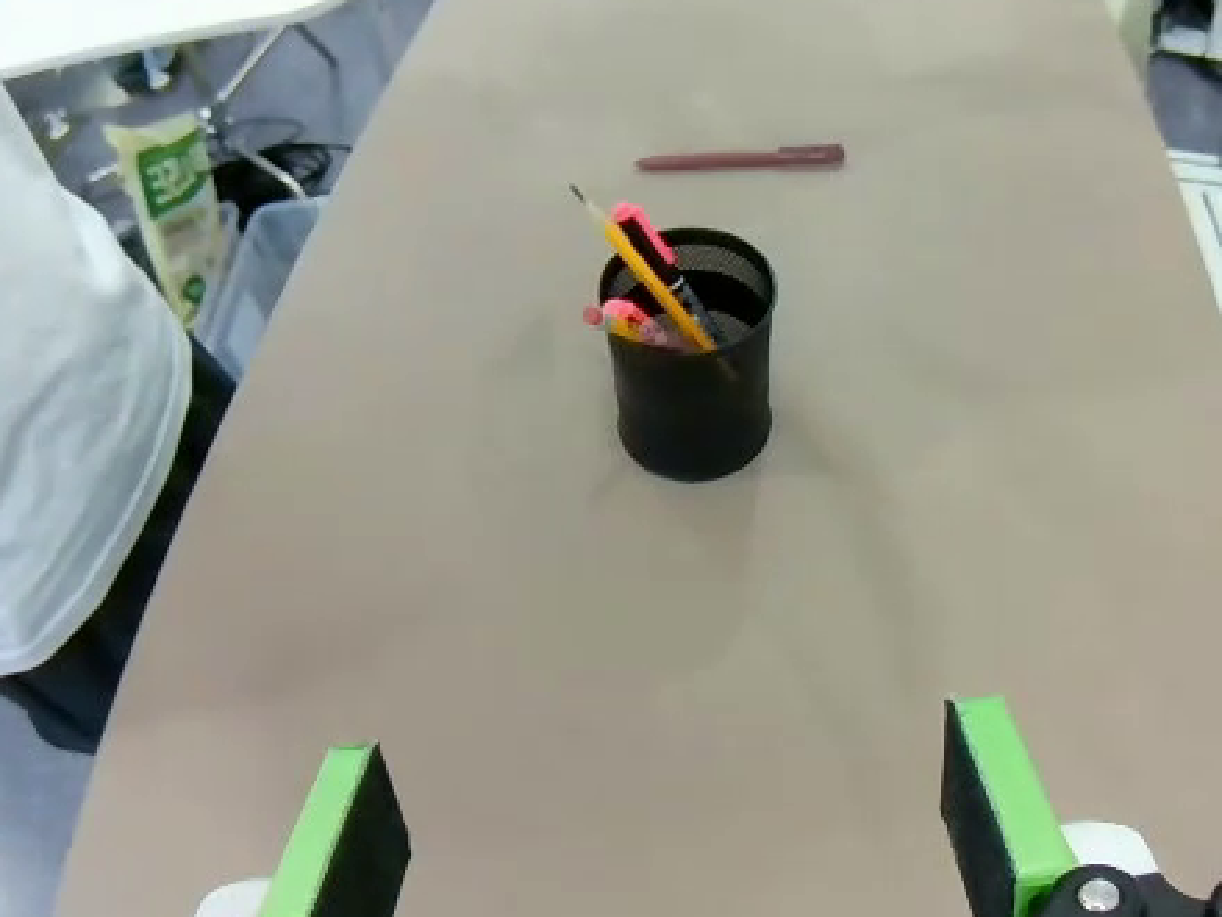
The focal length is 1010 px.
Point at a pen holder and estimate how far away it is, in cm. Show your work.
Location: (695, 418)
Edge pixels: (611, 351), (767, 357)
Apparent span = √((767 - 611)² + (357 - 351)²) = 156 px
Real span ≈ 7.2 cm
Distance = focal length · real span / apparent span = 1010 · 7.2 / 156 = 46.6 cm
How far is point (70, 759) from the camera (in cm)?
143.2
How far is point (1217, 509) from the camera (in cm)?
48.2
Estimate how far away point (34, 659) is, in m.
0.606
